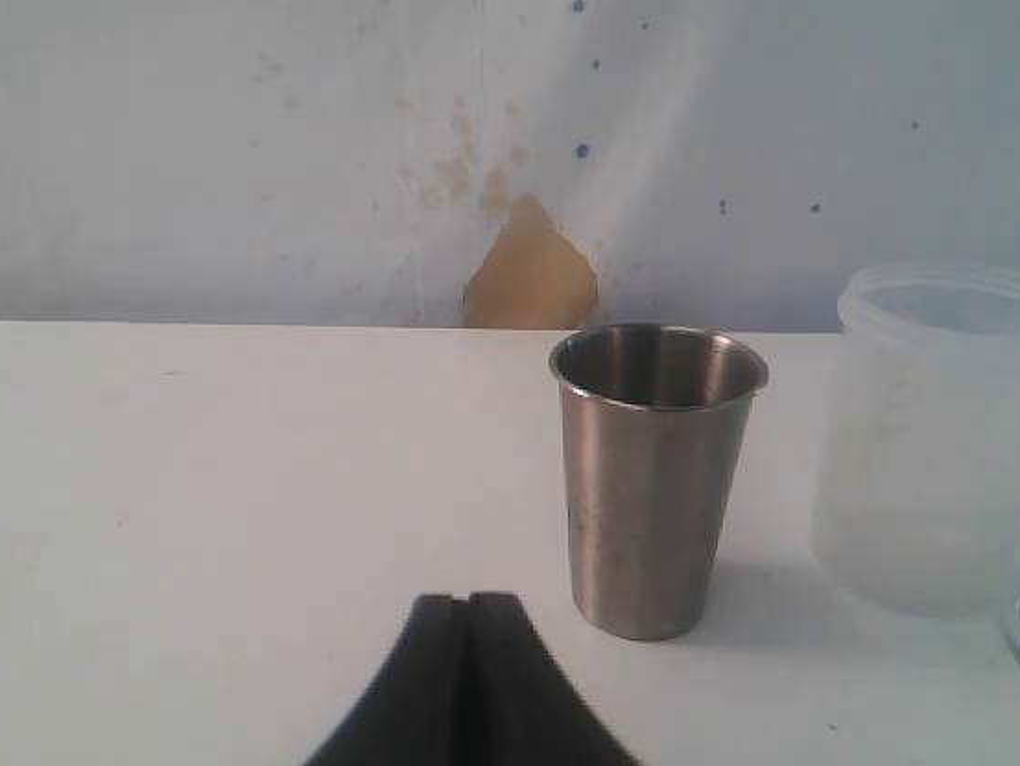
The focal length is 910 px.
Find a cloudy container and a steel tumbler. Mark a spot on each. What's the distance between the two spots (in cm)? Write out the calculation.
Cloudy container: pixel (932, 436), depth ≈ 37.2 cm
Steel tumbler: pixel (657, 482), depth ≈ 35.4 cm
Offset across the image ≈ 11.6 cm
Depth offset = 37.2 - 35.4 = 1.8 cm
Total distance = sqrt(offset across the image^2 + depth offset^2) = sqrt(11.6^2 + 1.8^2) = 11.7 cm
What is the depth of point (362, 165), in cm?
69.6
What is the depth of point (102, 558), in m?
0.458
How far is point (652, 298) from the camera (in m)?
0.741
